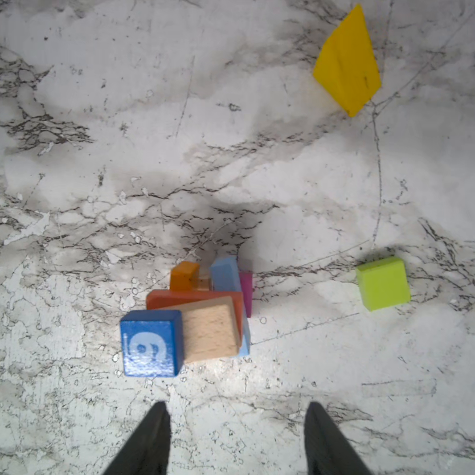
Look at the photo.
Gripper aimed at the bare wood block at (210, 333), within 0.8in? (Y/N)
Answer:
N
Is it a move to the right to line the TCP up with the lime green cube at (383, 284)? (Y/N)
Answer:
Y
Figure out the distance from the fingertips to the blue numbered cube at (151, 343).
Answer:
Around 3.0in
To get my fingers lined up with the yellow wedge at (348, 62), which way and how far do I move sideways?
Answer:
Right 2.8in
Along the tool's pointing axis, how far past the tip is the bare wood block at (210, 333)?
Answer:
Around 2.7in
How far must the end effector move forward until its tips are level with the lime green cube at (383, 284)?
Answer:
Around 4.7in
